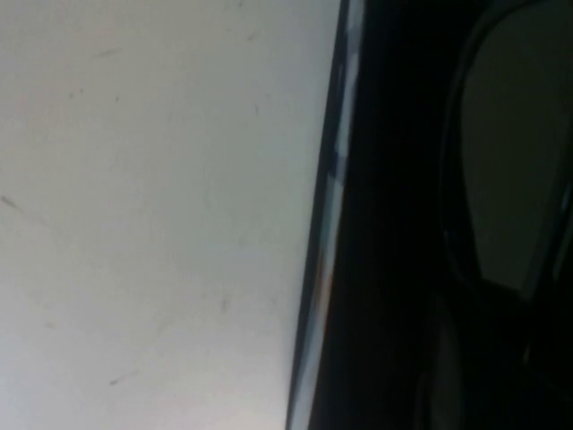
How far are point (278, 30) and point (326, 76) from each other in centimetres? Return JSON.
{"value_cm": 2.2}
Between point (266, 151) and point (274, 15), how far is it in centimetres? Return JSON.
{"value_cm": 4.5}
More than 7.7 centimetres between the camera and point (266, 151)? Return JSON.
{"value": true}
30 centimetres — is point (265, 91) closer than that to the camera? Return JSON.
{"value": true}
